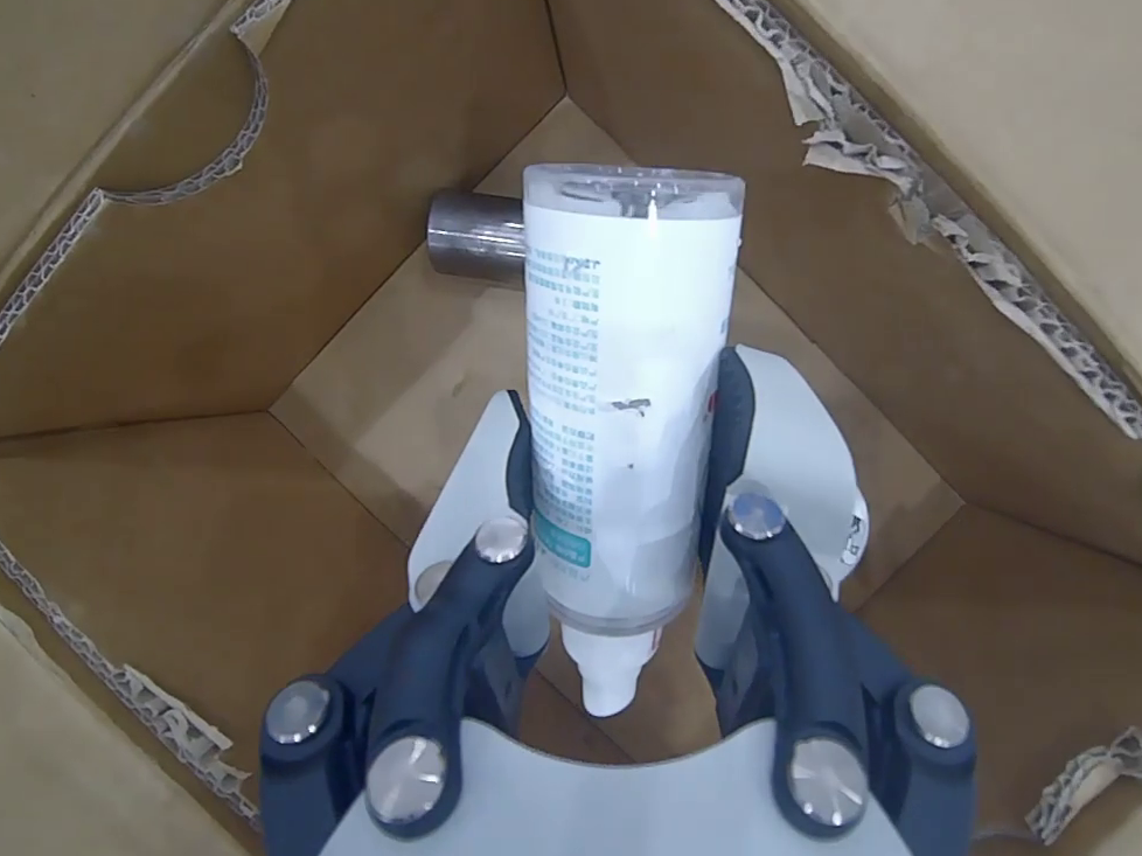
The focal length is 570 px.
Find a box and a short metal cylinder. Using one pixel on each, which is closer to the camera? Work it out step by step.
Box: pixel (1051, 248), depth ≈ 12.3 cm
Short metal cylinder: pixel (475, 235), depth ≈ 24.4 cm
Comparison: 12.3 < 24.4
Answer: box
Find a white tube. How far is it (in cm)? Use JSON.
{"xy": [631, 256], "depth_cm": 8.8}
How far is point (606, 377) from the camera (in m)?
0.096
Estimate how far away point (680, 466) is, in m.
0.104
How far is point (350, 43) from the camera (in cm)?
15.2
